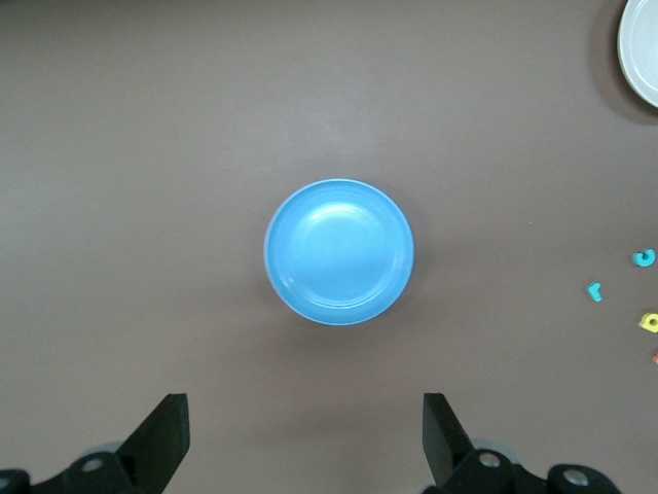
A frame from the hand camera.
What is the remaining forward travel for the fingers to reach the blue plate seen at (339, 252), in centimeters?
Approx. 39.0 cm.
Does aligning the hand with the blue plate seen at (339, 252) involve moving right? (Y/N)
Y.
